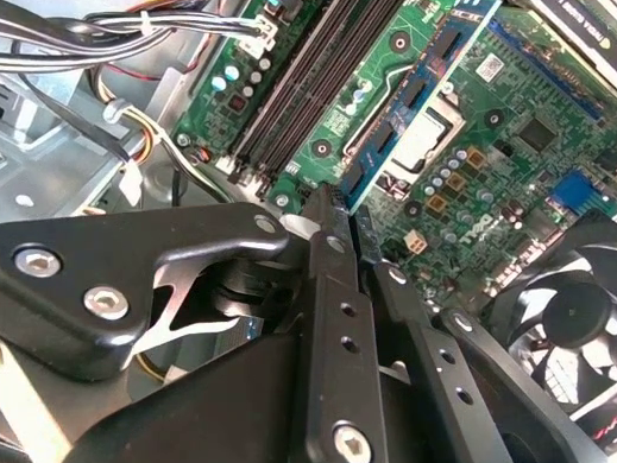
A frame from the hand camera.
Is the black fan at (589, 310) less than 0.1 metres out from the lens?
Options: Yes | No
No
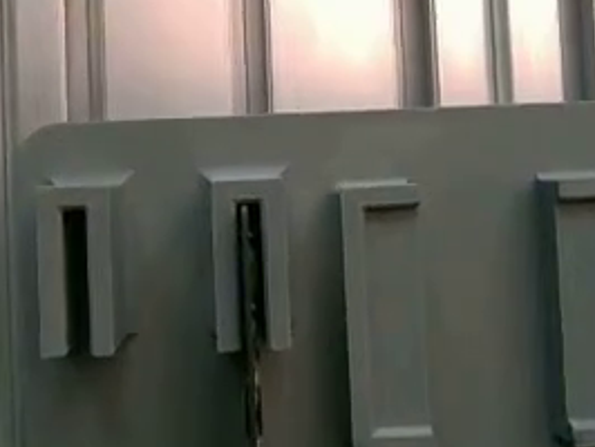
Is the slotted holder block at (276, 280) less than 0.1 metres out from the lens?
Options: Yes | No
No
